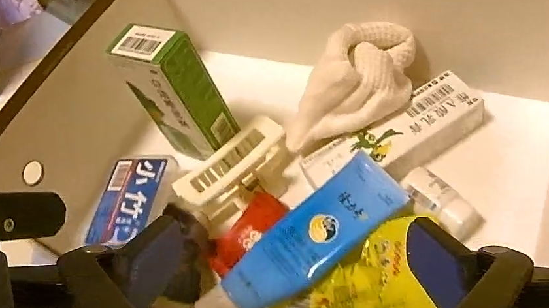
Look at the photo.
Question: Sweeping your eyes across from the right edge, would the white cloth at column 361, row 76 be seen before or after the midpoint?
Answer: Before.

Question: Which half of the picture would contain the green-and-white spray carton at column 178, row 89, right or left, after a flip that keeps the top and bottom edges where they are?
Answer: Right.

